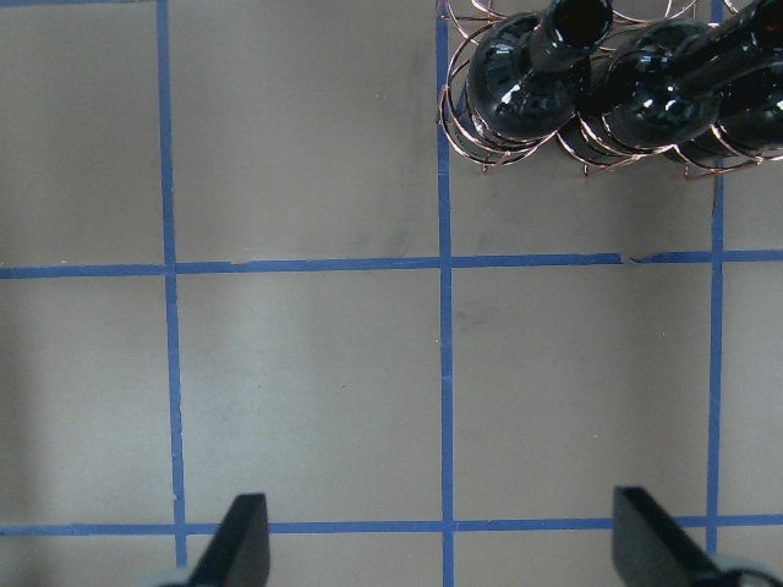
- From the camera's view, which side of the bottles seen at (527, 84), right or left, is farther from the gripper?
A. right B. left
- A
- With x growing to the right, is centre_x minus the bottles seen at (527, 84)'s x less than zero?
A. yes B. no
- A
